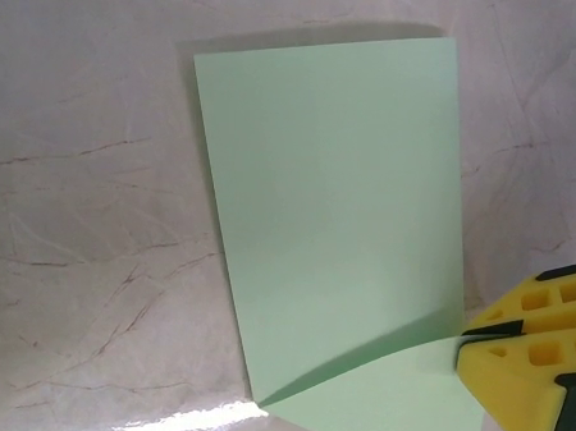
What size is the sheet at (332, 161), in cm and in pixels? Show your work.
Actual size: about 10.1 cm
Edge pixels: (324, 45), (348, 368)
Size in the image = sqrt((348 - 324)^2 + (368 - 45)^2) = 324 px
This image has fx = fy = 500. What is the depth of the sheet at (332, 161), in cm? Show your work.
Distance from the camera = focal length * actual size / size in the image = 500 * 10.1 / 324 = 15.6 cm
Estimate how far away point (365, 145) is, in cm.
15.8
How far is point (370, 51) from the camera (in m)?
0.153
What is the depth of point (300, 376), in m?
0.159
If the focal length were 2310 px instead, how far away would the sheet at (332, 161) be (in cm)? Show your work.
Distance from the camera = focal length * actual size / size in the image = 2310 * 10.1 / 324 = 72.0 cm
